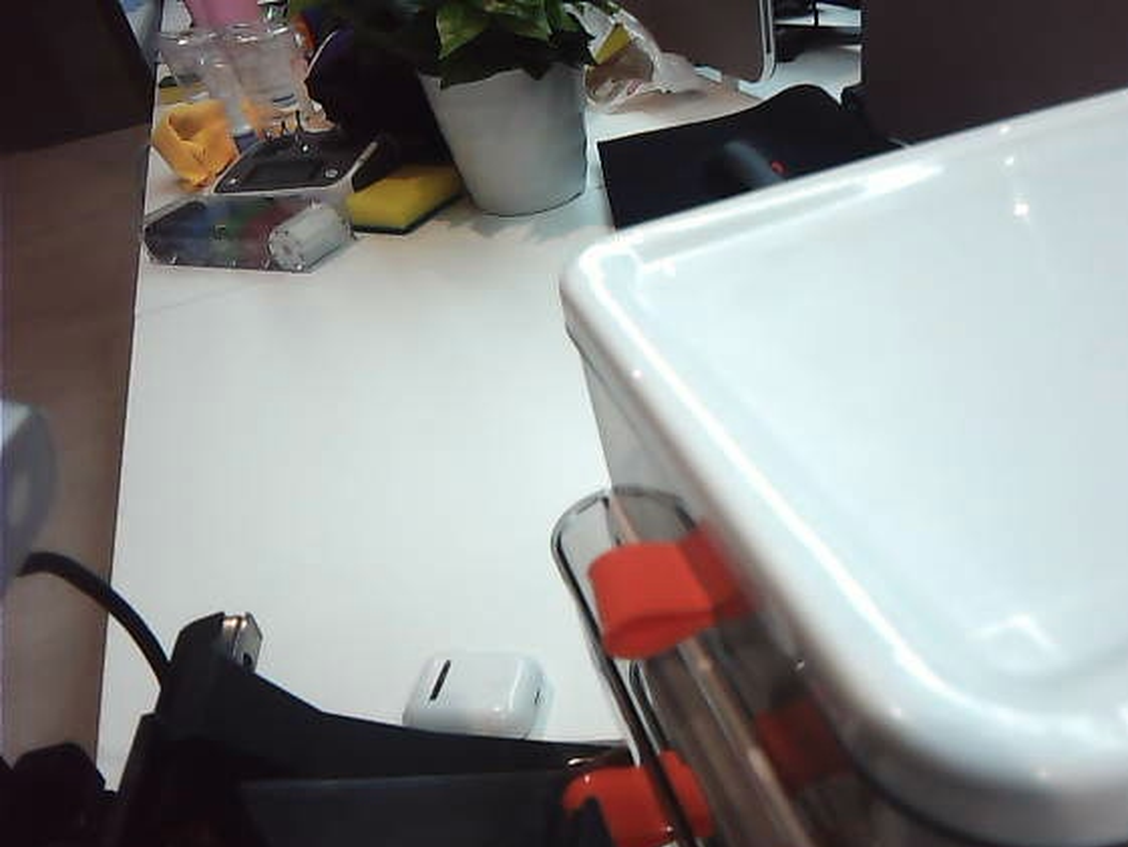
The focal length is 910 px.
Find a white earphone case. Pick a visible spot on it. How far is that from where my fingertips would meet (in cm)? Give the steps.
Where the fingertips would meet: at (569, 835), depth ≈ 9.6 cm
White earphone case: at (477, 691), depth ≈ 38.5 cm
Ahead = object depth - fingertip depth = 38.5 - 9.6 = 28.9 cm
Right of the fingertips ≈ -6.6 cm
Down from the fingertips ≈ 5.2 cm
Total distance = sqrt(ahead^2 + right^2 + down^2) = sqrt(28.9^2 + (-6.6)^2 + 5.2^2) = 30.1 cm
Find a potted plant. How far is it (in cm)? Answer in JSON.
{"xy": [519, 129], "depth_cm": 76.8}
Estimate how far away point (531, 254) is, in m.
0.759
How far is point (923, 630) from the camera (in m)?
0.088
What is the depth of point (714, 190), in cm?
75.8
